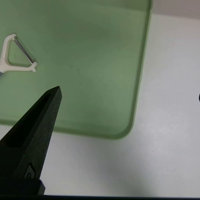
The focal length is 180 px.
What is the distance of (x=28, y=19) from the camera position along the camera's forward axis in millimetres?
313

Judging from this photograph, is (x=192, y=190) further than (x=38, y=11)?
Yes

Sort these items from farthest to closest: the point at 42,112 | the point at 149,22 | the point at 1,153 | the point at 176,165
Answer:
the point at 176,165 → the point at 149,22 → the point at 42,112 → the point at 1,153

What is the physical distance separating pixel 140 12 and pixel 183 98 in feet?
0.548

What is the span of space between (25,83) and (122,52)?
181 mm

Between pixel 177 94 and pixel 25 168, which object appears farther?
pixel 177 94

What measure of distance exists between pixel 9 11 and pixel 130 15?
20.4 centimetres

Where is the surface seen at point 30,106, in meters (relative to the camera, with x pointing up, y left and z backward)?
(-0.012, 0.127, -0.339)

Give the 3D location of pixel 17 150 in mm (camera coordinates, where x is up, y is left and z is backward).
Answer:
(-21, 33, -76)

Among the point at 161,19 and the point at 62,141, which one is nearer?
the point at 161,19

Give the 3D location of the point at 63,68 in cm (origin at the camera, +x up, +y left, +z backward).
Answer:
(5.6, 6.3, -32.2)

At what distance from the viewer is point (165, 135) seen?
0.329 metres

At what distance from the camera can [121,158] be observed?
34.3cm

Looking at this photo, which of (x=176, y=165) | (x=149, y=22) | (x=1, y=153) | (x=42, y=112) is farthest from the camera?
(x=176, y=165)

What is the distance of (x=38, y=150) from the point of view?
0.089 m

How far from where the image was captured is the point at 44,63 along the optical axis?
0.323 meters

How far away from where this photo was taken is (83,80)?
32.3 centimetres

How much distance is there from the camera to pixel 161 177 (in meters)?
0.343

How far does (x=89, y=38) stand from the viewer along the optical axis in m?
0.311

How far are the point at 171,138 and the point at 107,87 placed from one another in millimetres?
154

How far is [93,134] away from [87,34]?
17.8 cm

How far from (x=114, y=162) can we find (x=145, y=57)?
0.667 feet

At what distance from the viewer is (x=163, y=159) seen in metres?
0.337
